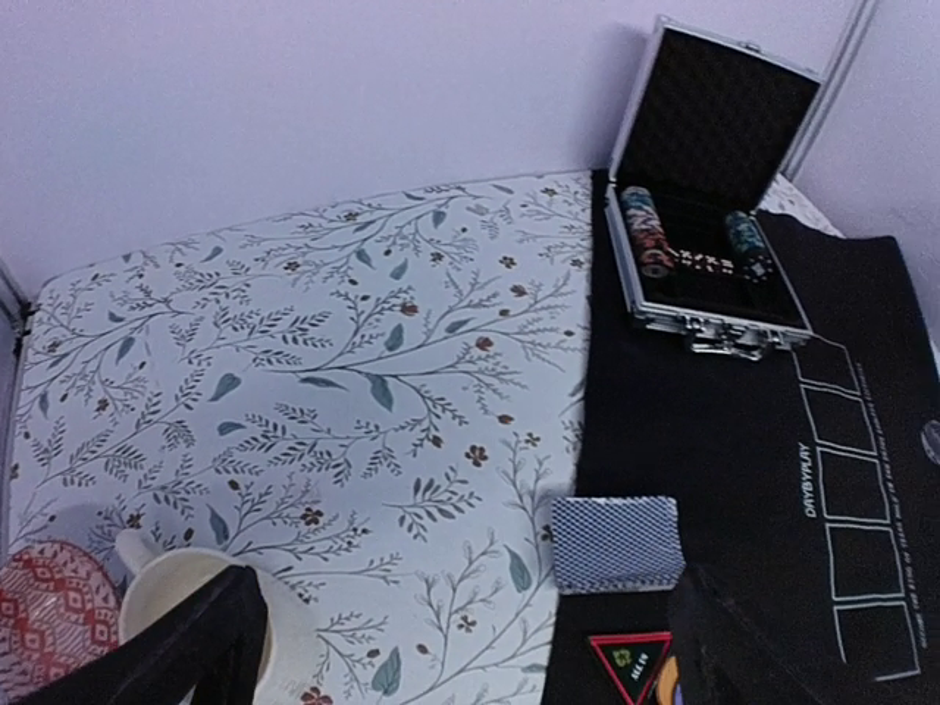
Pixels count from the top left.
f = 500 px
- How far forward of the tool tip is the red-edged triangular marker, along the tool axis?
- 9.8 cm
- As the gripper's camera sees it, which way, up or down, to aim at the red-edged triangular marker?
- down
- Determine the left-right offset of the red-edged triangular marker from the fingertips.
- right: 10.9 cm
